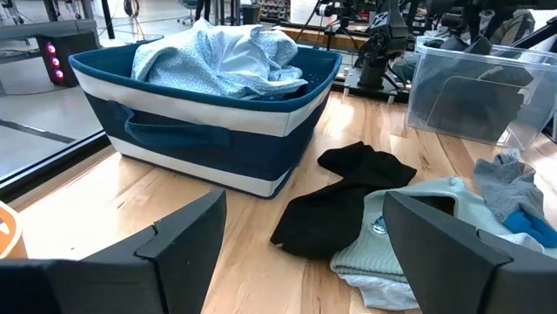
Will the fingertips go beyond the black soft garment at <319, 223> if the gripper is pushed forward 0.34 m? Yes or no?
yes
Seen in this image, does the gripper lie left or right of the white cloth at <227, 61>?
right
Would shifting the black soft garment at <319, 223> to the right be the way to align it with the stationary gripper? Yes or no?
no
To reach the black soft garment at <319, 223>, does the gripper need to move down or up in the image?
down
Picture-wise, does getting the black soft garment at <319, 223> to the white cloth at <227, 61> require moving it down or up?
up
